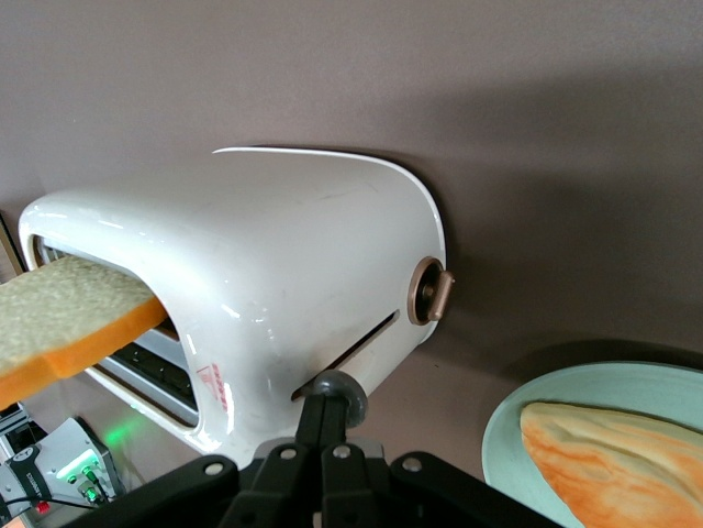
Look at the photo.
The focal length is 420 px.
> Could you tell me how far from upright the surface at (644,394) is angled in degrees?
about 85°
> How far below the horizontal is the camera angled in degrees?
about 47°
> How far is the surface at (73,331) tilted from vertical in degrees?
about 9°
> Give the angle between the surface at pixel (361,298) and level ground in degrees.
about 88°
